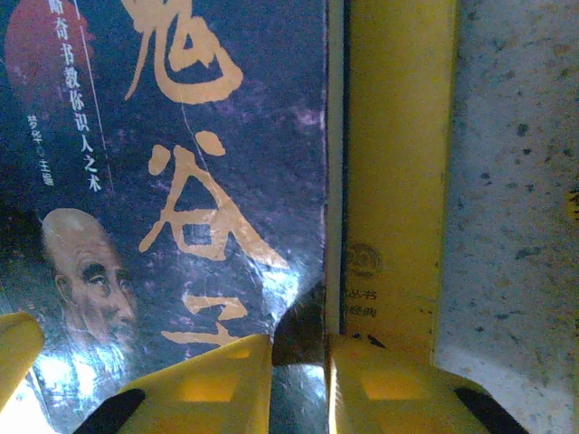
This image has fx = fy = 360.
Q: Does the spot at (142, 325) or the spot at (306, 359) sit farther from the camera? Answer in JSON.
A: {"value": "spot at (142, 325)"}
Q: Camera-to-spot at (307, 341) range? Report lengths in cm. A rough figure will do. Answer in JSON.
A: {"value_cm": 9}
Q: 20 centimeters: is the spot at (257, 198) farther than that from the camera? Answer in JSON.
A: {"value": false}
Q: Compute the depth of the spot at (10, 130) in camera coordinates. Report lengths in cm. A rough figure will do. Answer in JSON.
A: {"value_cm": 11}
